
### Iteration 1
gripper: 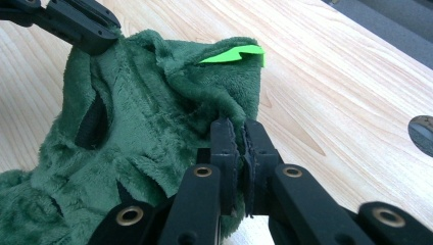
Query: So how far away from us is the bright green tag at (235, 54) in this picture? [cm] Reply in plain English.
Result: Roughly 12.3 centimetres from the viewpoint.
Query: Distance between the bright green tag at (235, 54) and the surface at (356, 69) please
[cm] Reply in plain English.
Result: That's roughly 21.2 centimetres.
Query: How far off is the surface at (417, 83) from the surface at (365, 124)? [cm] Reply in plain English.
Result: It's about 9.4 centimetres.
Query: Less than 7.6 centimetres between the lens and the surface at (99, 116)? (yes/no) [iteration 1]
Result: no

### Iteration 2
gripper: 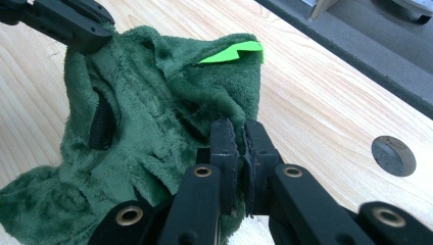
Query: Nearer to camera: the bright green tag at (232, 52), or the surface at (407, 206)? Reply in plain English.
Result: The bright green tag at (232, 52) is nearer.
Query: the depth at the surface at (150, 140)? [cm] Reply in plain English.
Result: The camera is 11.7 centimetres from the surface at (150, 140).
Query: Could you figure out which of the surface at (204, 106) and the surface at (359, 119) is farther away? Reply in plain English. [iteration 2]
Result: It's the surface at (359, 119).
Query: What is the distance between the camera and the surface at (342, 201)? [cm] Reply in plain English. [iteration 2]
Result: Maybe 22.4 centimetres.

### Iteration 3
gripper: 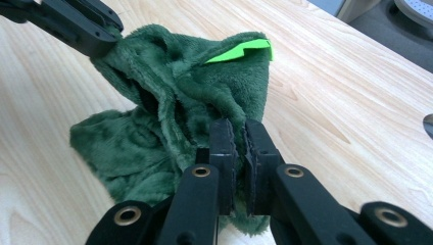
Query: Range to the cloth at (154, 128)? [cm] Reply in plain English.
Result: The depth is 19.1 centimetres.
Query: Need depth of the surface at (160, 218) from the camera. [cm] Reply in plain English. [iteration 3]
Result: 6.1 centimetres from the camera.
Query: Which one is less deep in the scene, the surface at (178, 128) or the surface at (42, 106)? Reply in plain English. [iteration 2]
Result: The surface at (178, 128), it seems.

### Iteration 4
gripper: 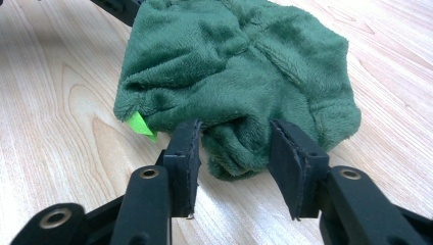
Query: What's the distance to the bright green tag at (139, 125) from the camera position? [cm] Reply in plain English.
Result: It's 13.0 centimetres away.

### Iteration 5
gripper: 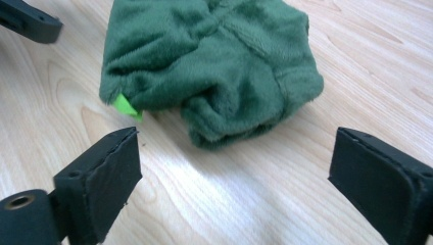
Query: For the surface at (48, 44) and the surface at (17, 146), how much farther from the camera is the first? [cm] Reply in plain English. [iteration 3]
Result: About 7.7 centimetres further away.
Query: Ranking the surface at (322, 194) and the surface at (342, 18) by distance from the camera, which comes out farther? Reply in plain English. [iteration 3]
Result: The surface at (342, 18), it's more distant.
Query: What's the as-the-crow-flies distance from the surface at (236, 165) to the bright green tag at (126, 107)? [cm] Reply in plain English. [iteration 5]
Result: About 8.4 centimetres.
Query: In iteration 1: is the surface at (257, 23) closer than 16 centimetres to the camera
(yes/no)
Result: no
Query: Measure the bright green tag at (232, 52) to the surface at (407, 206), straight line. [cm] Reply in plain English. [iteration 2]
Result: Straight line: 24.7 centimetres.
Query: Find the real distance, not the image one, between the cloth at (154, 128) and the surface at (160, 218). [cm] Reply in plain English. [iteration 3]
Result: Best guess: 13.7 centimetres.
